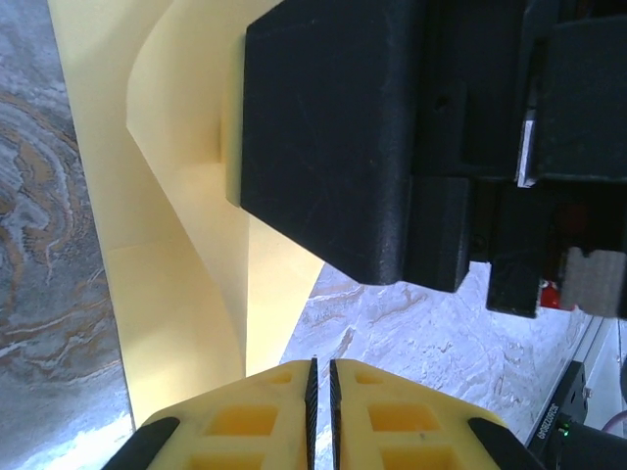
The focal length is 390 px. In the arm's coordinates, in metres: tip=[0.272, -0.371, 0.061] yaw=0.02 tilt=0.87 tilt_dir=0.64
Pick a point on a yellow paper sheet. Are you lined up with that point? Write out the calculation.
Yellow paper sheet: at (210, 286)
Going straight down, the gripper lands at: (228, 343)
Gap right in the picture: about -0.007 m
Gap up in the picture: about 0.019 m
Picture right, in the arm's axes = (cos(yaw), sin(yaw)) = (cos(0.02), sin(0.02)) = (1.000, 0.020)
Picture up, in the arm's axes = (-sin(yaw), cos(yaw)) = (-0.020, 1.000)
Move = gap right * picture right + gap up * picture up = -0.007 * (1.000, 0.020) + 0.019 * (-0.020, 1.000) = (-0.007, 0.019) m
Goal = tip + move = (0.272, -0.371) + (-0.007, 0.019) = (0.265, -0.352) m
Length of the move = sqrt((-0.007)^2 + 0.019^2) = 0.02025 m
Lined up (within 0.02 m)? 0.02025 >= 0.02, so no
